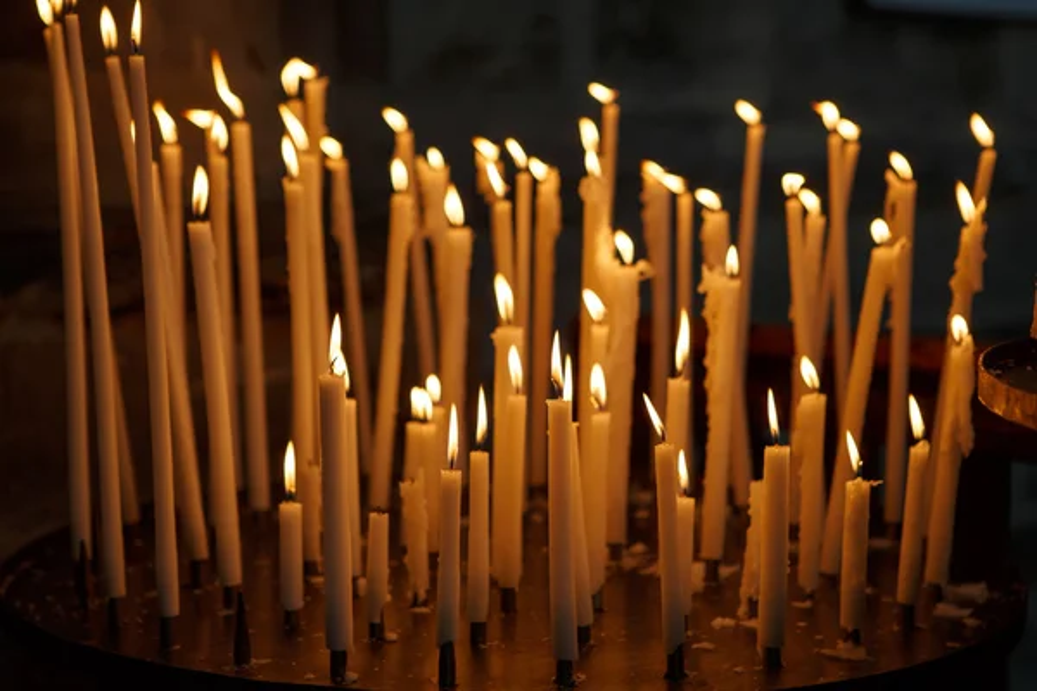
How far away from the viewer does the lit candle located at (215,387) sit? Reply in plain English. 4.8 feet, roughly.
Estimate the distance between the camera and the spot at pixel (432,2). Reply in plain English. That's 6.4 feet.
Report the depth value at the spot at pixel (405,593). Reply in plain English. About 4.9 feet from the camera.
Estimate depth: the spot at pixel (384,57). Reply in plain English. About 6.4 feet.
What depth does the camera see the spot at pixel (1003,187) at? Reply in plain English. That's 6.8 feet.
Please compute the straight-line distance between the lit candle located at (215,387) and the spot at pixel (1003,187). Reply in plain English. 2.6 feet or so.
